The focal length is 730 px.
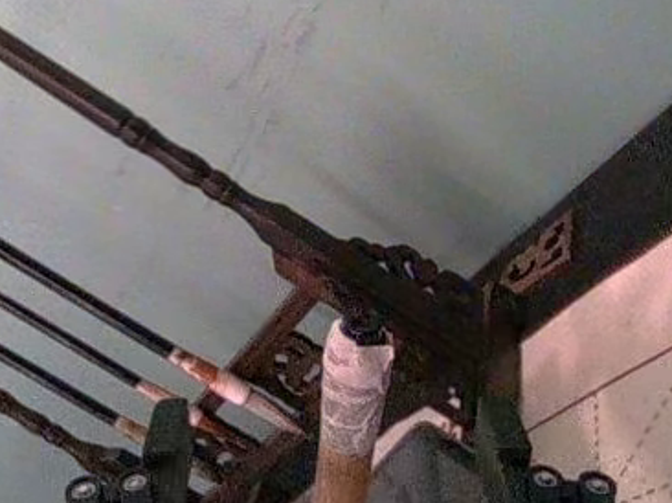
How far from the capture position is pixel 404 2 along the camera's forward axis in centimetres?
35.1

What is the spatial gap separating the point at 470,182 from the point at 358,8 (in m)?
0.119

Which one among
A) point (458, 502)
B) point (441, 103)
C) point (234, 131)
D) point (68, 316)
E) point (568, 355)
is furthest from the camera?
point (68, 316)

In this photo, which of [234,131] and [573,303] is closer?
[573,303]

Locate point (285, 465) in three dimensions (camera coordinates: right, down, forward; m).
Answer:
(-0.036, 0.150, 0.523)

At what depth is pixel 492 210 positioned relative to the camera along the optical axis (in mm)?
422

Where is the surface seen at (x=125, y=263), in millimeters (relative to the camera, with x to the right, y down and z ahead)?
(-156, 9, 531)

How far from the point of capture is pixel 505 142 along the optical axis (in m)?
0.390

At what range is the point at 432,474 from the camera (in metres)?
0.236

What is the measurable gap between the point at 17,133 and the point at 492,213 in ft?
1.026

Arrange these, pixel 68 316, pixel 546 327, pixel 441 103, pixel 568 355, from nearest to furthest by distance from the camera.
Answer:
1. pixel 568 355
2. pixel 546 327
3. pixel 441 103
4. pixel 68 316

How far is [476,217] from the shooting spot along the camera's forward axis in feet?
1.406

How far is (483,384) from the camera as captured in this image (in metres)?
0.320

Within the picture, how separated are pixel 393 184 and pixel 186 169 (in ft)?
0.519

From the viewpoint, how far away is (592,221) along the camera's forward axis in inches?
14.00

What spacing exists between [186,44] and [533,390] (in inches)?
9.97

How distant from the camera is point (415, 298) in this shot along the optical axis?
1.084 ft

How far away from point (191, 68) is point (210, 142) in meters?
0.050

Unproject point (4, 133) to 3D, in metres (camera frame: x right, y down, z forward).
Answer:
(-0.224, -0.080, 0.472)

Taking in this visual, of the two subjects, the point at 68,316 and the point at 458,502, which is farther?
the point at 68,316

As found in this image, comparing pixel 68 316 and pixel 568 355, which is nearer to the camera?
pixel 568 355

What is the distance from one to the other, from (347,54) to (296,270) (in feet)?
0.423

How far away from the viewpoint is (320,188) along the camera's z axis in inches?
17.38
